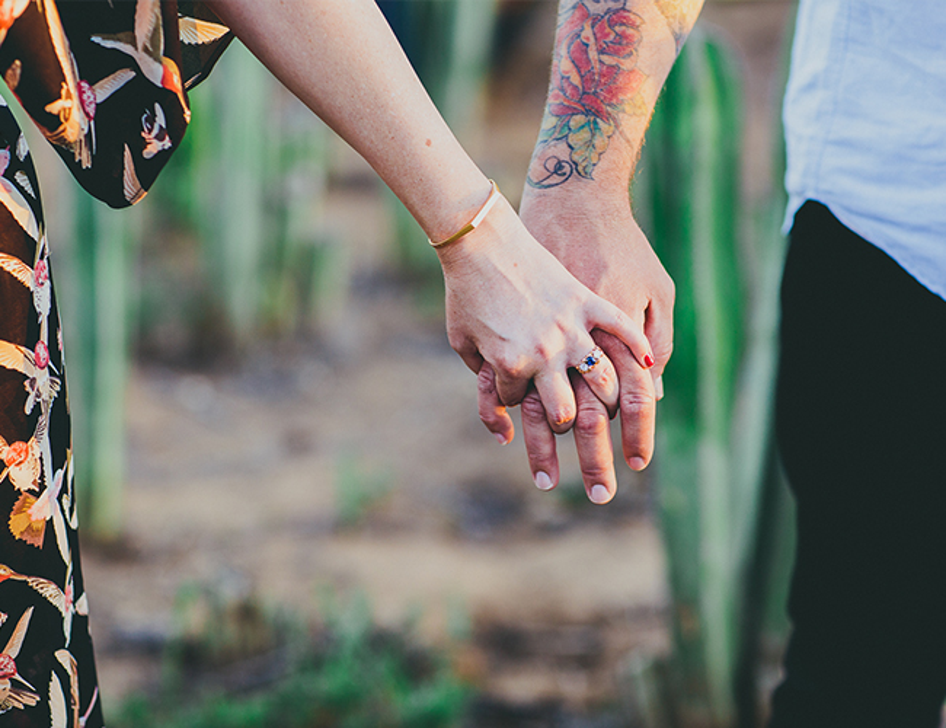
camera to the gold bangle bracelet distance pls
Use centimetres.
82.8 centimeters
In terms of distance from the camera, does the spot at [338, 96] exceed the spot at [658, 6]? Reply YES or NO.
NO
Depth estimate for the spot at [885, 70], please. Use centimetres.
86.7 centimeters
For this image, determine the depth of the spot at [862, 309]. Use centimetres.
92.2 centimeters
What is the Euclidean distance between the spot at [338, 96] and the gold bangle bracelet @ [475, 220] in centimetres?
11.6 centimeters
